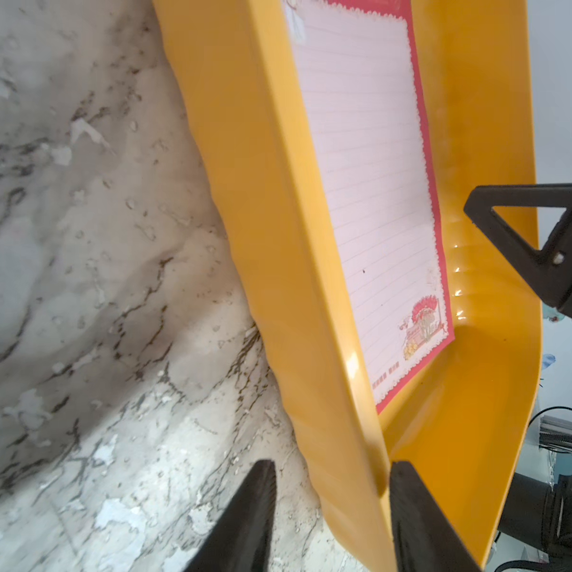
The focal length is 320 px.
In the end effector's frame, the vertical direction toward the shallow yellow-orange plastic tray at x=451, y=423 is down.
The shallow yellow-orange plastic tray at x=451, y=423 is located 19 cm from the end effector's fingertips.
